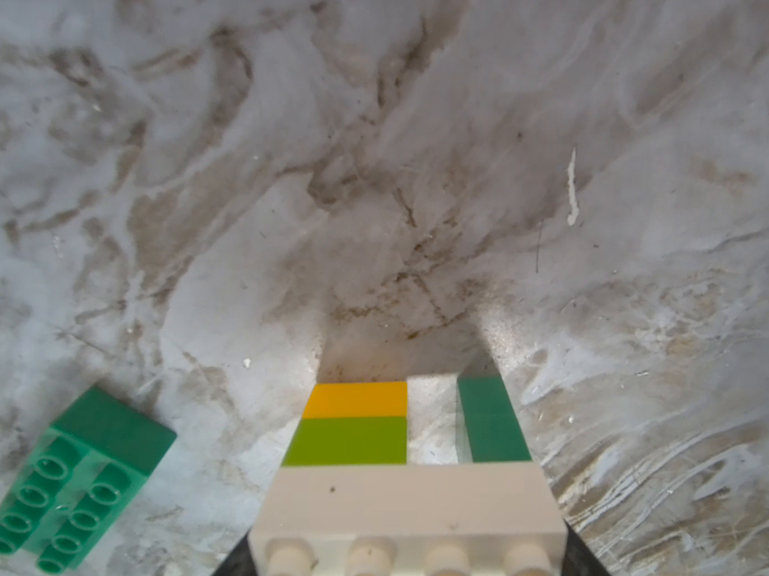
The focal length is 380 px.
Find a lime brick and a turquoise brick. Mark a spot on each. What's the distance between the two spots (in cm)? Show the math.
Lime brick: pixel (355, 441), depth ≈ 10.1 cm
Turquoise brick: pixel (101, 448), depth ≈ 11.7 cm
Difference in the image plane ≈ 8.2 cm
Depth difference = 11.7 - 10.1 = 1.6 cm
Straight-line distance = sqrt(difference in the image plane^2 + depth difference^2) = sqrt(8.2^2 + 1.6^2) = 8.4 cm
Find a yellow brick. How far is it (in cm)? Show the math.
Position in the image: (378, 399)
Opposite edges: (308, 401), (407, 399)
Size in pixels = sqrt((407 - 308)^2 + (401 - 399)^2) = 99 px
Real size ≈ 3.0 cm
Depth = focal length * real size / size in pixels = 380 * 3.0 / 99 = 11.5 cm
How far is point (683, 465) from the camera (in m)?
0.15
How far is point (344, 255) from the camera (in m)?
0.11
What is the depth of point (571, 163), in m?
0.10
